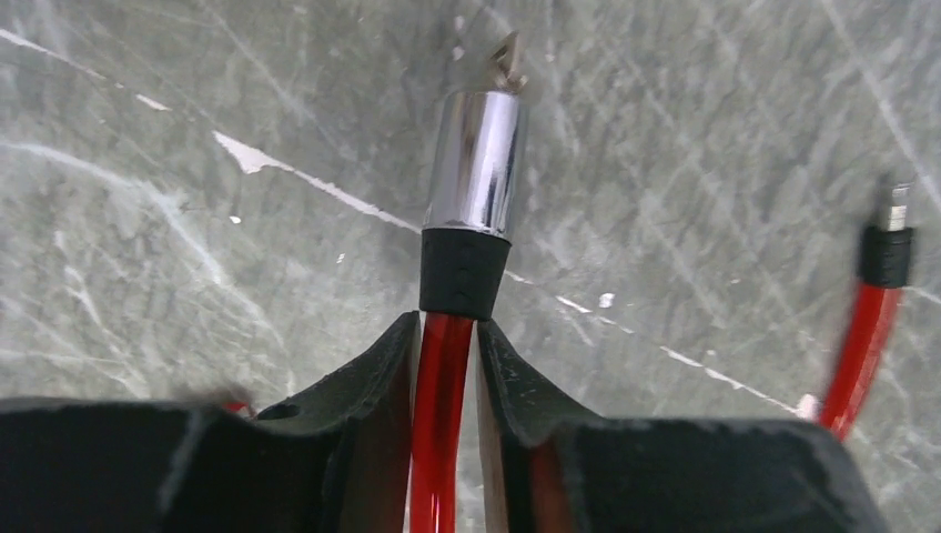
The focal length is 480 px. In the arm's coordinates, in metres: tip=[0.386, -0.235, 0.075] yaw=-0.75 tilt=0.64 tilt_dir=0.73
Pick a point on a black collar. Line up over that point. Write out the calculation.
Black collar: pixel (462, 272)
Where the gripper would land: (449, 325)
Offset right in the picture ~ 0.002 m
Offset up in the picture ~ 0.023 m
Picture right, in the arm's axes = (cos(yaw), sin(yaw)) = (cos(-0.75), sin(-0.75)) = (0.732, -0.682)
Picture up, in the arm's axes = (-sin(yaw), cos(yaw)) = (0.682, 0.732)
Move = offset right * picture right + offset up * picture up = 0.002 * (0.732, -0.682) + 0.023 * (0.682, 0.732) = (0.017, 0.015) m
Target = tip + move = (0.386, -0.235) + (0.017, 0.015) = (0.403, -0.220) m
Length of the move = sqrt(0.017**2 + 0.015**2) = 0.023 m
Lined up to begin with (within 0.02 m)? 0.023 >= 0.02, so no
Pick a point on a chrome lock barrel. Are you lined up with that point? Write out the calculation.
Chrome lock barrel: pixel (476, 160)
Where the gripper would land: (449, 325)
Offset right in the picture ~ 0.007 m
Offset up in the picture ~ 0.050 m
Picture right, in the arm's axes = (cos(yaw), sin(yaw)) = (cos(-0.75), sin(-0.75)) = (0.732, -0.682)
Picture up, in the arm's axes = (-sin(yaw), cos(yaw)) = (0.682, 0.732)
Move = offset right * picture right + offset up * picture up = 0.007 * (0.732, -0.682) + 0.050 * (0.682, 0.732) = (0.039, 0.032) m
Target = tip + move = (0.386, -0.235) + (0.039, 0.032) = (0.425, -0.203) m
Length of the move = sqrt(0.039**2 + 0.032**2) = 0.050 m
Lined up (within 0.02 m)? 0.050 >= 0.02, so no
